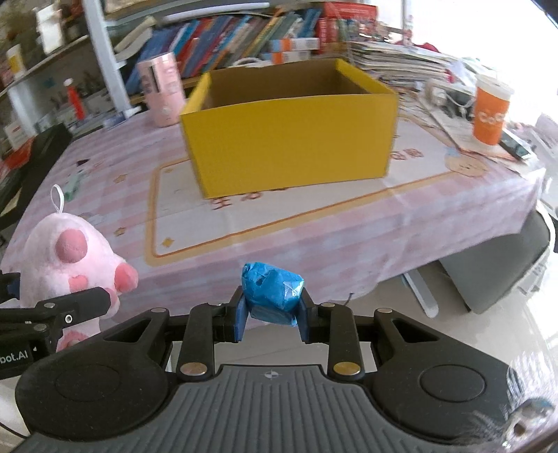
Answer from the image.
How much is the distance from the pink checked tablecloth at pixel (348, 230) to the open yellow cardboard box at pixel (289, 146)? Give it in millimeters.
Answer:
roughly 113 mm
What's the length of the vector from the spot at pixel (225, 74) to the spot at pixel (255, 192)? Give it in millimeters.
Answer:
roughly 236 mm
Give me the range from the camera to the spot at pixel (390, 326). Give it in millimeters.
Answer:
roughly 75 mm
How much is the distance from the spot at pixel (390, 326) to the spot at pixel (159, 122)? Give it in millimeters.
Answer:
roughly 593 mm
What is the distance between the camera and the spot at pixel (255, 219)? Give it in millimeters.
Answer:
roughly 295 mm
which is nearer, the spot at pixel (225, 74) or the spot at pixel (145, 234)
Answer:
the spot at pixel (145, 234)
